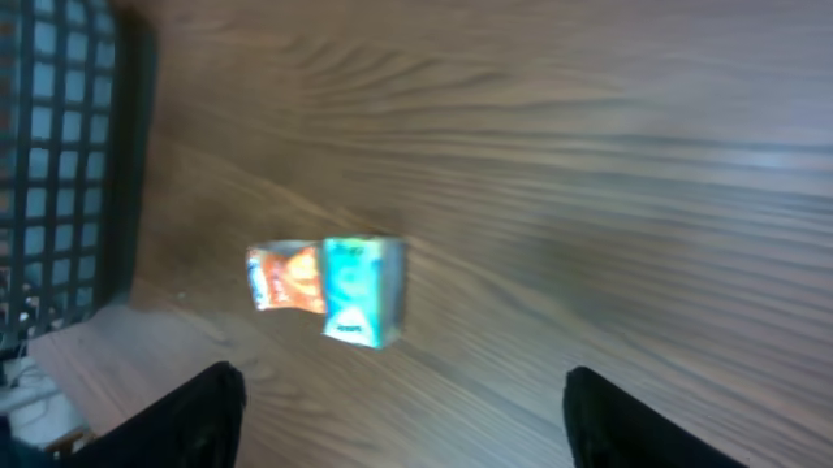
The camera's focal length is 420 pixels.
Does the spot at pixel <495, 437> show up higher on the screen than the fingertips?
No.
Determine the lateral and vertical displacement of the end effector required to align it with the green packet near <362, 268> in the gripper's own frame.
You'd move 3.4 cm left and 6.6 cm down.
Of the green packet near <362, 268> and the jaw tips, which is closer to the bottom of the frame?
The jaw tips are closer to the bottom edge than the green packet near <362, 268>.
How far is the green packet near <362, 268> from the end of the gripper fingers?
18.7 cm in a straight line.
